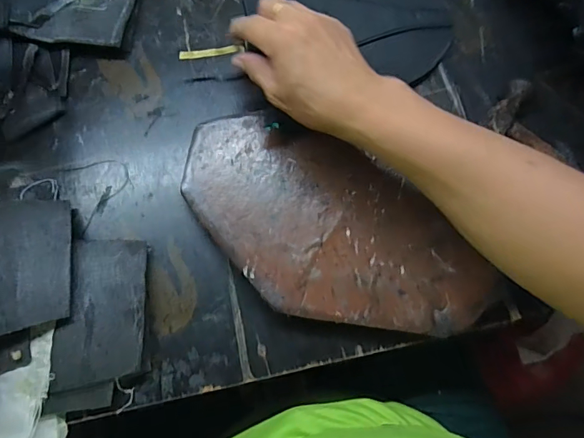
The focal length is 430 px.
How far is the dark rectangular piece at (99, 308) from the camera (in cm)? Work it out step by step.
Edges: (101, 240), (95, 386)
True size ≈ 11.3 cm
Apparent size = sqrt((101 - 95)^2 + (386 - 240)^2) = 146 px
Depth = focal length * true size / apparent size = 430 * 11.3 / 146 = 33.3 cm
